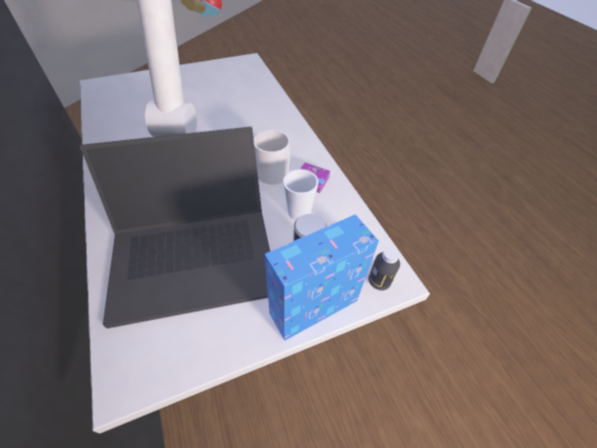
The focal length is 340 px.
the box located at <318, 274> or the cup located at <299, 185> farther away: The cup
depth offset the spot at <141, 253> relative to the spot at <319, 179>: -0.14 m
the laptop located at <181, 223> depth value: 0.80 m
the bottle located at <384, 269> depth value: 0.67 m
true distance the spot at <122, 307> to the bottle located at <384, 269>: 0.52 m
